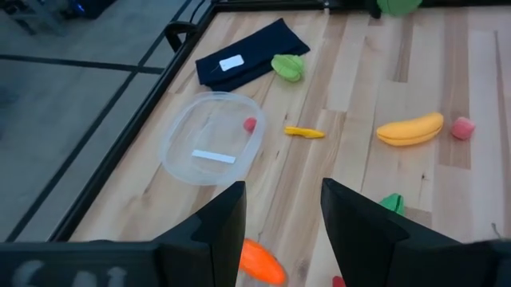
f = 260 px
Robot, how far are your fingertips from the orange carrot @ 259,264 (inches)? Return JSON. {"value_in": 9.8}
